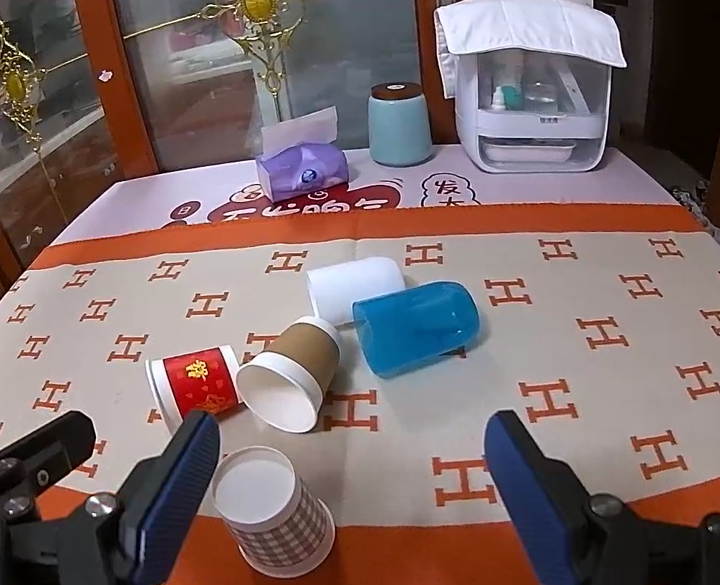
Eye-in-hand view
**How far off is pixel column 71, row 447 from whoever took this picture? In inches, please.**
4.7

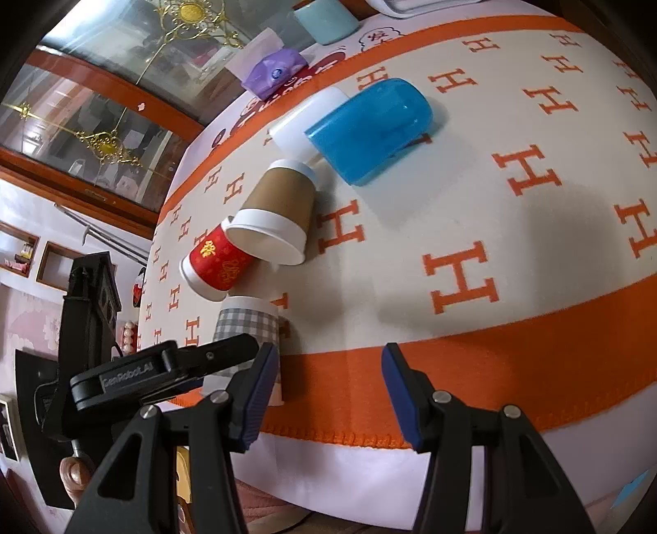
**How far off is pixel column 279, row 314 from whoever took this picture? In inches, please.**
9.3

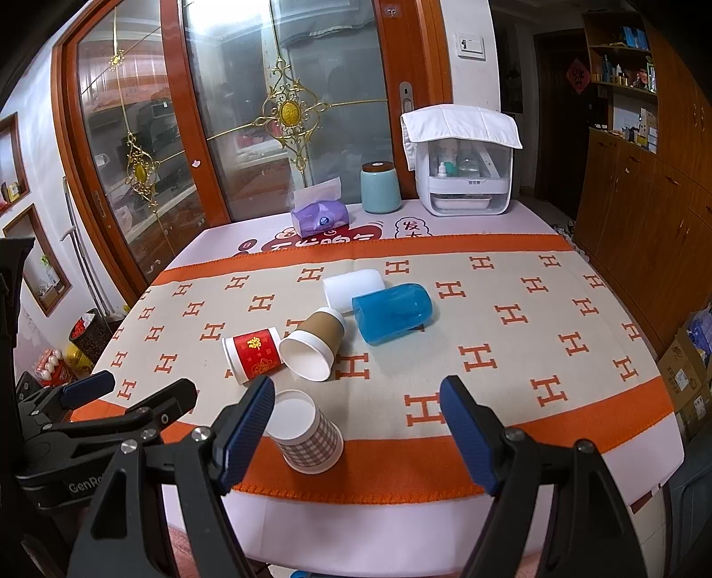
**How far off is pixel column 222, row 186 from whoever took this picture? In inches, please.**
31.8

